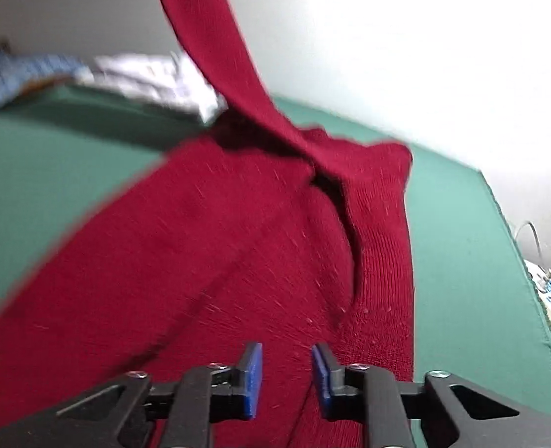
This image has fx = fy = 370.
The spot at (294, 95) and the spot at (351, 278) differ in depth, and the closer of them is the spot at (351, 278).
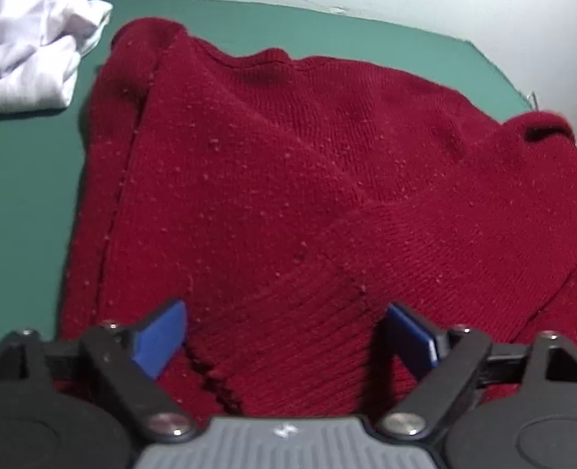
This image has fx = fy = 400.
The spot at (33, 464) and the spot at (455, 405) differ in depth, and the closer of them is the spot at (33, 464).
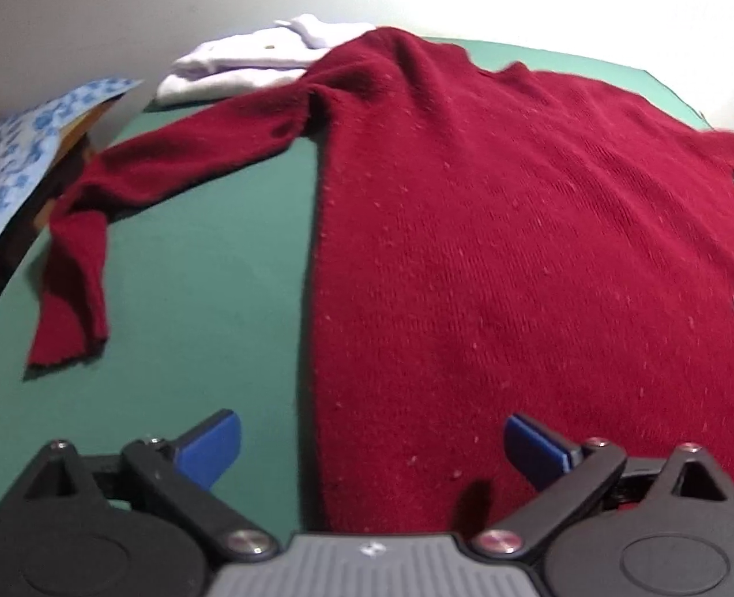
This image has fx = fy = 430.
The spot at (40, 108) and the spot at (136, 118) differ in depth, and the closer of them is the spot at (136, 118).
